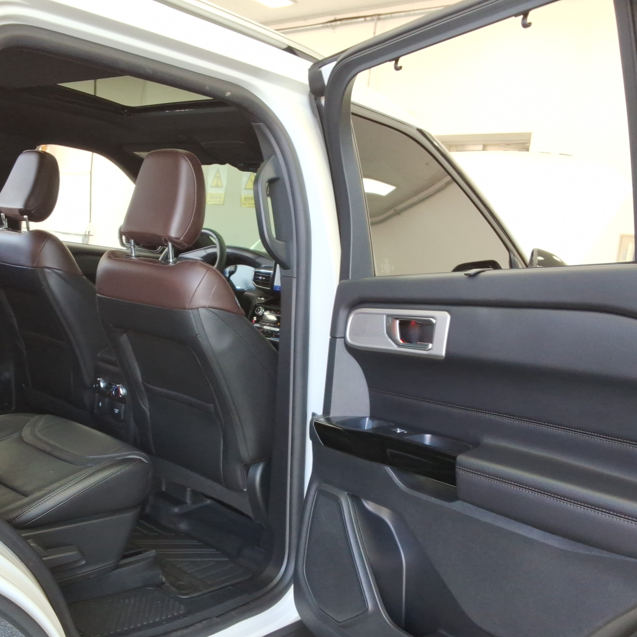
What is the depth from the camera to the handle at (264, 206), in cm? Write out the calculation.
Opposite edges: (267, 159), (282, 268)
True size across the line of sight ≈ 24.2 cm
Size in pixels = √((282 - 267)² + (268 - 159)²) = 110 px
Focal length ≈ 760 px
Depth = focal length · true size / size in pixels = 760 · 24.2 / 110 = 167.2 cm
